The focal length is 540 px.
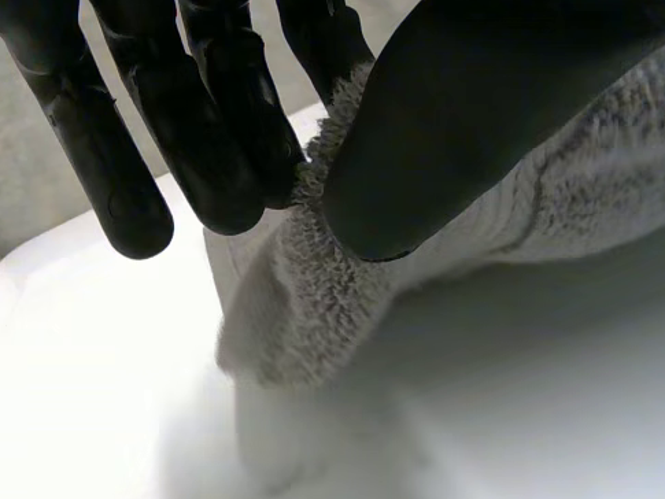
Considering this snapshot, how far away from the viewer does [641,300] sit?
0.747 feet

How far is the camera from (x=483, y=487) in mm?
179

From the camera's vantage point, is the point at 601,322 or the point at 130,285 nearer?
the point at 601,322

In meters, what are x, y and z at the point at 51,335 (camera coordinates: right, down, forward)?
(-0.216, 0.066, 0.398)

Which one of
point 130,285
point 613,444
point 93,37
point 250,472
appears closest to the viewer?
point 613,444

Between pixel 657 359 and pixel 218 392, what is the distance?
18.8 centimetres

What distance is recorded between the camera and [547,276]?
0.259 m

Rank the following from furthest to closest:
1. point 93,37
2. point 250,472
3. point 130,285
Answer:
point 93,37 → point 130,285 → point 250,472

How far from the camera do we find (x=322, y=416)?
0.229 meters

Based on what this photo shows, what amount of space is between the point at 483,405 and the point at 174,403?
15.3cm

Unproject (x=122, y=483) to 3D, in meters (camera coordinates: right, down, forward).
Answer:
(-0.094, 0.105, 0.235)

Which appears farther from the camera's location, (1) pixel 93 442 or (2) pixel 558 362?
(1) pixel 93 442

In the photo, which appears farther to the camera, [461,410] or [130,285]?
[130,285]

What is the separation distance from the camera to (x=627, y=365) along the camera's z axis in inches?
7.97

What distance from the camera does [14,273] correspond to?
0.575 metres

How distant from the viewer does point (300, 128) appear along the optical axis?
2.202 ft

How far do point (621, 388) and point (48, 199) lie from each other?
2.234ft

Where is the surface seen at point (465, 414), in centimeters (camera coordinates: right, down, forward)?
(4.9, 6.2, 20.6)

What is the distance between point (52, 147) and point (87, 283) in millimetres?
284

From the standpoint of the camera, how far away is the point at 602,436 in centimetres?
18.1

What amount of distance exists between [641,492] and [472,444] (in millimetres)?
51

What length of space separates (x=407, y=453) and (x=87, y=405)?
19.5cm

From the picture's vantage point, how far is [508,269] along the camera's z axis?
0.895ft
